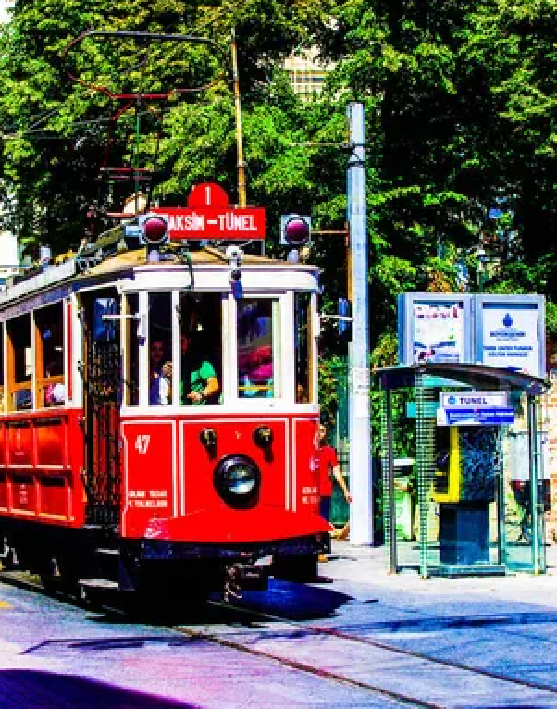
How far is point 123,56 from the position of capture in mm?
33734

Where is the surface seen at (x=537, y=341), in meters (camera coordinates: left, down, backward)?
(-3.59, -0.18, -24.95)

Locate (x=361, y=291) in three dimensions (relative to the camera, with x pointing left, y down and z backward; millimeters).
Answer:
(-1206, -910, -26147)

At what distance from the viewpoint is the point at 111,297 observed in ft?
53.0

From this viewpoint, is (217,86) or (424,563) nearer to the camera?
(424,563)

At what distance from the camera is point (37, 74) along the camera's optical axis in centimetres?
3580

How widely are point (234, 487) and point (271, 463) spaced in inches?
16.8

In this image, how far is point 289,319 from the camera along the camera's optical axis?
52.6ft

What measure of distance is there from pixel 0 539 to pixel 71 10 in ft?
52.9

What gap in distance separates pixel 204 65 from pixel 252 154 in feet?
11.8

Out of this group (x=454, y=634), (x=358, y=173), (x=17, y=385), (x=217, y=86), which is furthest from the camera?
(x=217, y=86)

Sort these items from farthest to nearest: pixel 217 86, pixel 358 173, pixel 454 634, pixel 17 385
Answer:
pixel 217 86 > pixel 358 173 > pixel 17 385 > pixel 454 634

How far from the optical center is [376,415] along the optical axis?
28.1 metres

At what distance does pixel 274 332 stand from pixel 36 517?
4.05 metres

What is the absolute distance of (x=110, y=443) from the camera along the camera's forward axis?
1603cm

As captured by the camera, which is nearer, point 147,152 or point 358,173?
point 358,173

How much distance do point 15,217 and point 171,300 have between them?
2405cm

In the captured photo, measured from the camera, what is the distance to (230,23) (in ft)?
107

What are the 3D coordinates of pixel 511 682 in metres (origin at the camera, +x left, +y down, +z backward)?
(-1.58, 2.21, -12.14)

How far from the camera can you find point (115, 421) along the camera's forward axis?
625 inches

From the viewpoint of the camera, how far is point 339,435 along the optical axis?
1155 inches

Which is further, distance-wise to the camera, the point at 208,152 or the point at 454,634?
the point at 208,152

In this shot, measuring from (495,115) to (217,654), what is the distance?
60.8 feet
